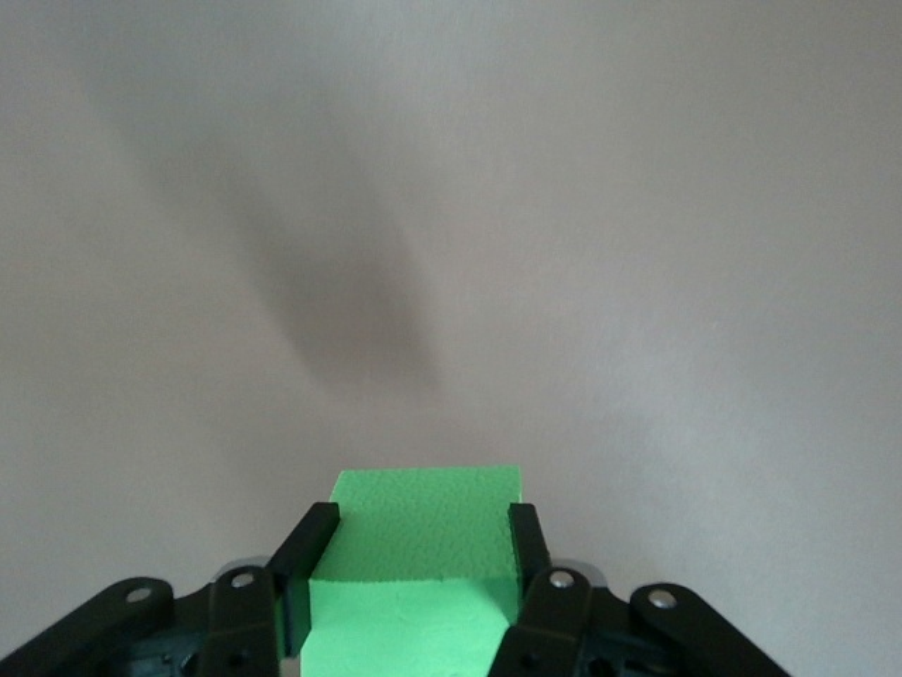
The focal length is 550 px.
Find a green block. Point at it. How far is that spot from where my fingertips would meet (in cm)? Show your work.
Where the fingertips would meet: pixel (421, 551), depth ≈ 16.4 cm
Green block: pixel (415, 577), depth ≈ 12.6 cm
Ahead = object depth - fingertip depth = 12.6 - 16.4 = -3.8 cm
Right of the fingertips ≈ 0.1 cm
Down from the fingertips ≈ -0.8 cm
Distance = √(ahead² + right² + down²) = √((-3.8)² + 0.1² + (-0.8)²) = 3.9 cm
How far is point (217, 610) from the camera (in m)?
0.100
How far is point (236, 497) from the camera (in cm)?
33.6
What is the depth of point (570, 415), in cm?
31.0
